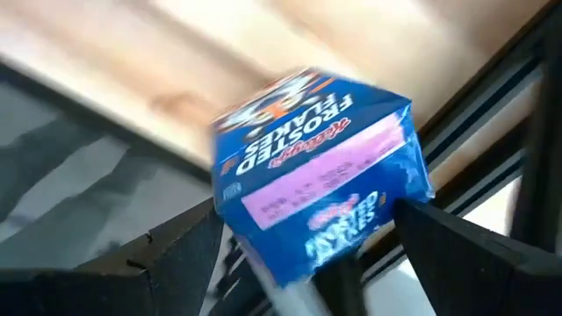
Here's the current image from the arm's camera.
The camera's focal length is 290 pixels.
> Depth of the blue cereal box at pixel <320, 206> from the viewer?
around 94 millimeters
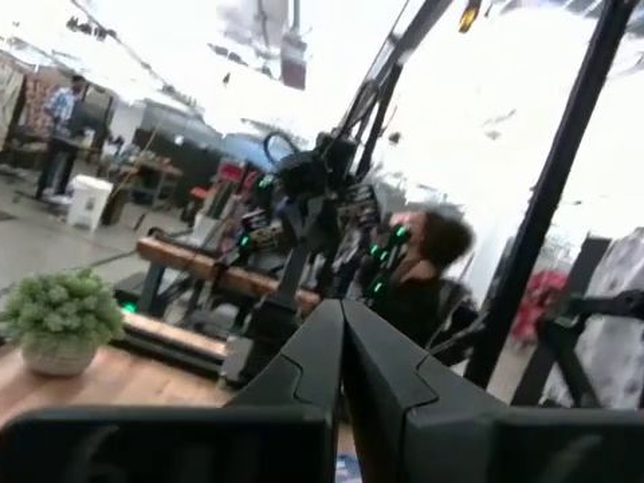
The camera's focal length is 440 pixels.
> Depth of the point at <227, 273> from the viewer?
around 1797 millimeters
